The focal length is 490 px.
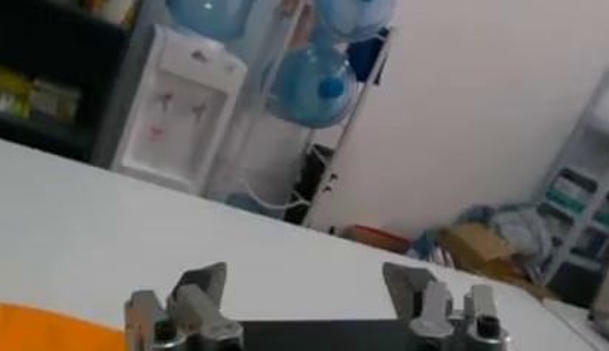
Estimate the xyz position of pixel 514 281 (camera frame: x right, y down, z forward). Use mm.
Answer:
(938, 473, 2238)

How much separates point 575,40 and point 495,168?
68.3 centimetres

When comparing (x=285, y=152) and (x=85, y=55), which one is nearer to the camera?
(x=85, y=55)

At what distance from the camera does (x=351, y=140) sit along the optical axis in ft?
7.03

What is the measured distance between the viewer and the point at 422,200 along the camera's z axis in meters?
2.39

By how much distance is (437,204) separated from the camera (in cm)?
242.9

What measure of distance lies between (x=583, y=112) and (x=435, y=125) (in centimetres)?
82.0

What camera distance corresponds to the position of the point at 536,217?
97.70 inches

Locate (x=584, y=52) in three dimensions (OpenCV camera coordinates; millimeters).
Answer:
(1310, -575, 2322)

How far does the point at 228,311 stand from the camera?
0.43 m

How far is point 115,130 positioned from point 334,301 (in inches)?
49.28

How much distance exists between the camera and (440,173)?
236.0 centimetres

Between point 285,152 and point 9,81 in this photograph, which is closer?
point 9,81

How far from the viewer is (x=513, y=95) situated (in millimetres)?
2304

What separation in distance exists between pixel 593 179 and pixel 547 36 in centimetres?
76.8

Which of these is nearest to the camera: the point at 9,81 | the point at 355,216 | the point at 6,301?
the point at 6,301

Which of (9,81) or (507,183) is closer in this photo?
(9,81)

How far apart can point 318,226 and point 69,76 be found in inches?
48.15

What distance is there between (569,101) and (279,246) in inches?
90.18

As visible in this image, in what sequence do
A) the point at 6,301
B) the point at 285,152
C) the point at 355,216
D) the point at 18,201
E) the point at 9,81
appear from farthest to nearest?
the point at 355,216 > the point at 285,152 > the point at 9,81 > the point at 18,201 > the point at 6,301

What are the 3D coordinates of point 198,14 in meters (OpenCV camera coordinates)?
(-0.325, -0.491, 1.467)

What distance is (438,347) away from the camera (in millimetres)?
161

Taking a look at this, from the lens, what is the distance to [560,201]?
2516 millimetres
